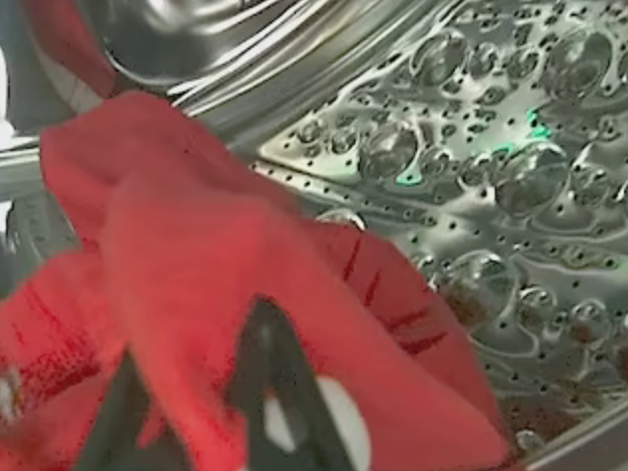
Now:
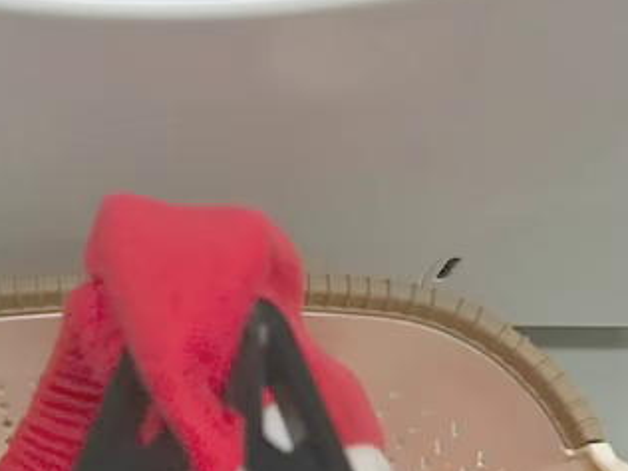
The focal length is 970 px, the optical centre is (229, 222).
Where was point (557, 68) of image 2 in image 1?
out of view
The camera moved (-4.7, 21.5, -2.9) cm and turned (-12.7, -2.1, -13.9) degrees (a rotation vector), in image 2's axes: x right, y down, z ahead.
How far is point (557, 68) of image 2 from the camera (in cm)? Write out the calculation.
Match in image 1: out of view, so can't triangulate
Estimated depth ~ 24.6 cm
